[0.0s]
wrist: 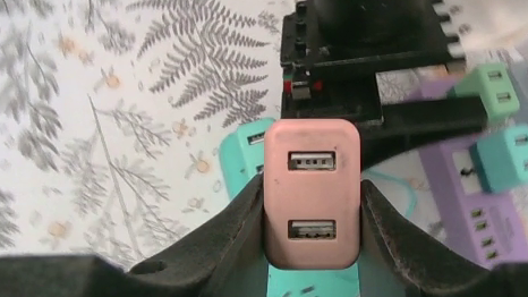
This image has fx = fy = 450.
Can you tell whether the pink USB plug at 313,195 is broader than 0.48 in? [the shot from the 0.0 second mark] yes
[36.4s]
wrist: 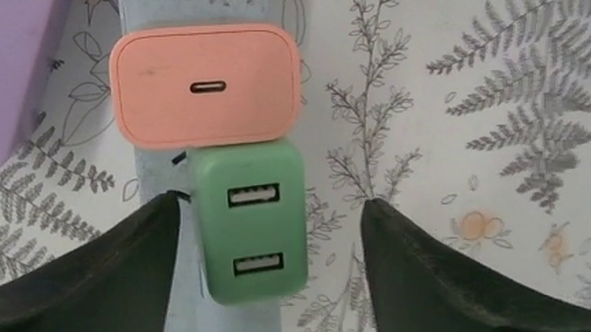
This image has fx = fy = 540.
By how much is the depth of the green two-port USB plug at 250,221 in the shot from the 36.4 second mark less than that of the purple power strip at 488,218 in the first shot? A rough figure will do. 8 in
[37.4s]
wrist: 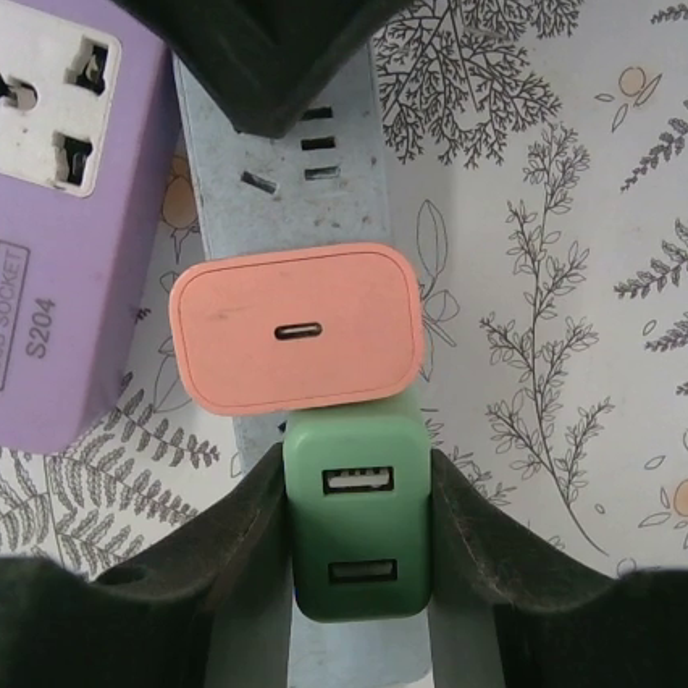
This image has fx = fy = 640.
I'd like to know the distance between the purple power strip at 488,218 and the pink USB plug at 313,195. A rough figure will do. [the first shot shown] about 10 in
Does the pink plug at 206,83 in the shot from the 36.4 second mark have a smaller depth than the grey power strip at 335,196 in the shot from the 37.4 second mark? yes
